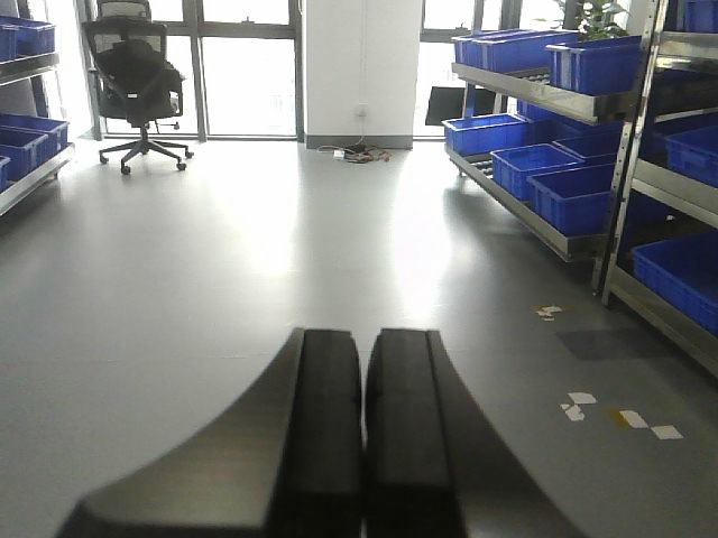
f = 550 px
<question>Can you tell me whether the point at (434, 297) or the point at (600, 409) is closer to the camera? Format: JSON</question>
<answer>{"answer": "point at (600, 409)"}</answer>
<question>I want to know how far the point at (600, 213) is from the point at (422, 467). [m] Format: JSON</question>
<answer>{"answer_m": 2.30}</answer>
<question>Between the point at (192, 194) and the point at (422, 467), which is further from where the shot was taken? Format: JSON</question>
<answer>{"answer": "point at (192, 194)"}</answer>
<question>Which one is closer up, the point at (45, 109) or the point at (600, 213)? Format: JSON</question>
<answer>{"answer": "point at (600, 213)"}</answer>
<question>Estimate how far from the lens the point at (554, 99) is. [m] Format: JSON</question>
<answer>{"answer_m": 2.21}</answer>
